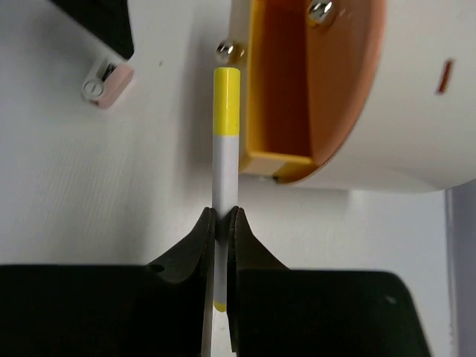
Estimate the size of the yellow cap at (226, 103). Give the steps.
Physical span ≈ 3.0 cm
Edges: (226, 68), (226, 135)
Span in pixels = 135 − 68 = 67 px
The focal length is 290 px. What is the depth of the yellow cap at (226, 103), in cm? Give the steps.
Depth = focal length × physical span / span in pixels = 290 × 3.0 / 67 = 13.0 cm
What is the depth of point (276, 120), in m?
0.261
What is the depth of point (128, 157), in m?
0.362
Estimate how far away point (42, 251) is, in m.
0.318
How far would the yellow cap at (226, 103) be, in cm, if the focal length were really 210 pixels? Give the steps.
Depth = focal length × physical span / span in pixels = 210 × 3.0 / 67 = 9.4 cm
